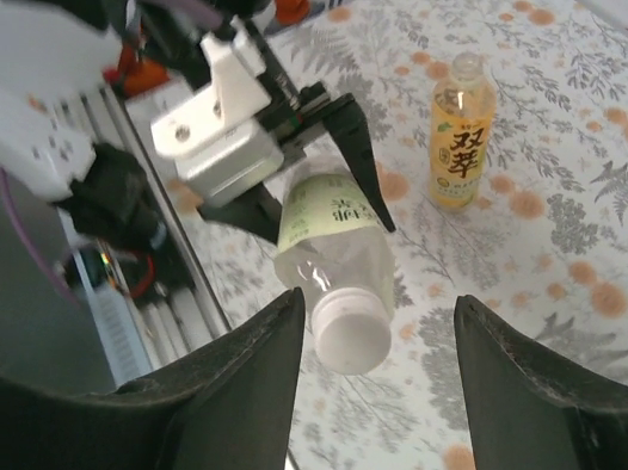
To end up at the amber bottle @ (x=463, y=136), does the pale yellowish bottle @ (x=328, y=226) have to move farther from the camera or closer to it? farther
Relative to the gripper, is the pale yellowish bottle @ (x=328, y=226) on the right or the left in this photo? left
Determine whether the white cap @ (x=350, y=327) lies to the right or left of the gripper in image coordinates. left
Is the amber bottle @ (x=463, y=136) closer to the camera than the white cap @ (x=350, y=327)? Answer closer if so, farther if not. farther
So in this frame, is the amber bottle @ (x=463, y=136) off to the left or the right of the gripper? right
